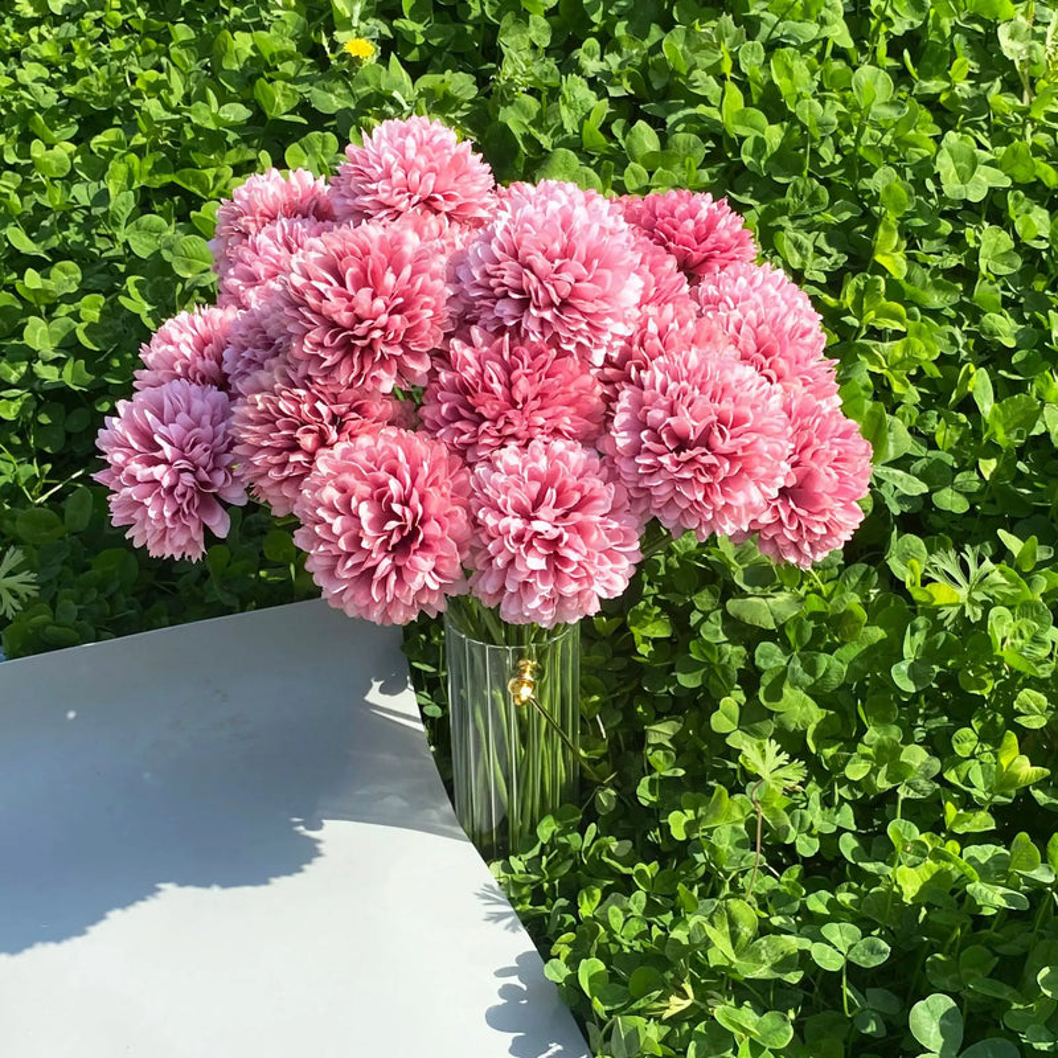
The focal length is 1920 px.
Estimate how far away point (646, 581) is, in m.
1.212
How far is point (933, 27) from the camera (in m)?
1.458
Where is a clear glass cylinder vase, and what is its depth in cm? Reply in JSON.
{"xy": [511, 724], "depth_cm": 108.8}
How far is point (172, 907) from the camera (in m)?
1.118
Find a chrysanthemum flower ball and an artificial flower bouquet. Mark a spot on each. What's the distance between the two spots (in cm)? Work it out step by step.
Chrysanthemum flower ball: at (386, 525), depth ≈ 89.4 cm
Artificial flower bouquet: at (488, 419), depth ≈ 92.6 cm
Offset across the image ≈ 6.9 cm
Depth offset = 92.6 − 89.4 = 3.2 cm
Total distance = √(offset across the image² + depth offset²) = √(6.9² + 3.2²) = 7.6 cm
